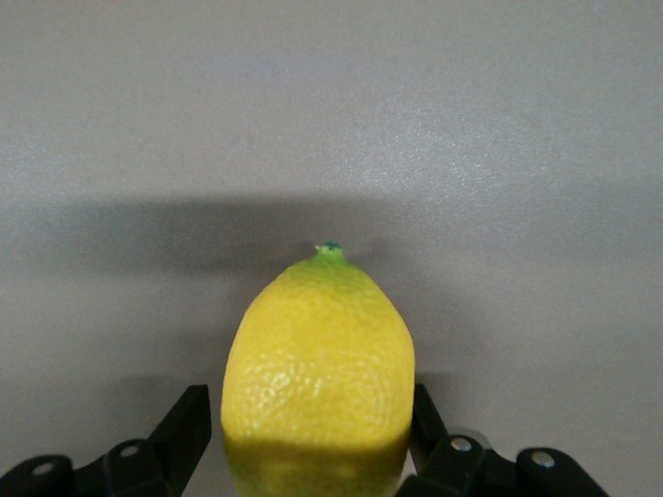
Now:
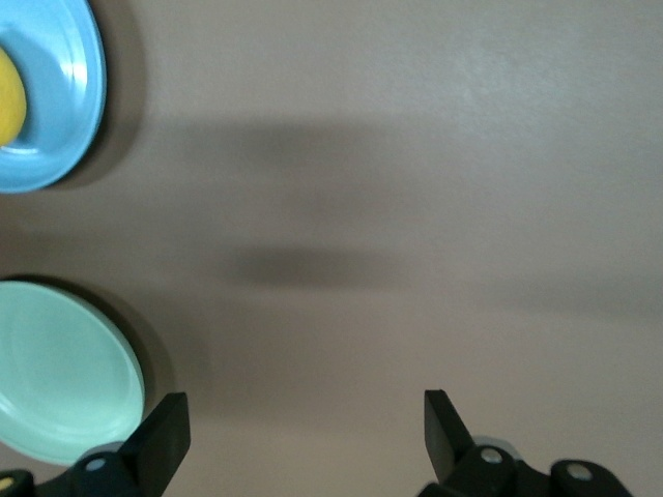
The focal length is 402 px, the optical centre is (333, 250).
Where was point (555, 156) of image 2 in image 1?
[403, 206]
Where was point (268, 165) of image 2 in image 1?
out of view
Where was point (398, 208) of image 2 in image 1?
[141, 323]
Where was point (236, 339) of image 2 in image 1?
out of view
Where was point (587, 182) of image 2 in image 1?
[469, 248]
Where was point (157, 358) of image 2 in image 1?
out of view
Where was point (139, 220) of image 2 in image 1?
out of view
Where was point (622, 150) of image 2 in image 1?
[515, 187]
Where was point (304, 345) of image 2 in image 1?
out of view
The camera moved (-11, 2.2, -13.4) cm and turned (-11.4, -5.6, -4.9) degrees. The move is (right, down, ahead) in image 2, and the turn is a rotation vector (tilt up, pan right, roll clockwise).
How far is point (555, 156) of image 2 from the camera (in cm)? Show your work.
Match in image 1: (403, 206)
Lens distortion: small
Without the rotation = (403, 206) rotated by (11.4, 5.6, 4.9) degrees = (456, 129)
Parallax in x = 456 - 555 = -99 px
Pixels from centre = 456 - 333 = 123 px
Depth = (focal length * move right - pixels from centre * move ahead) / parallax = (402 * (-11) - 123 * (-13.4)) / (-99) = (-4422 - (-1648.2)) / (-99) = -2773.8 / (-99) = 28.0 cm
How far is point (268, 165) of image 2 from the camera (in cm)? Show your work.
Match in image 1: out of view, so can't triangulate
Estimated depth: about 30.5 cm
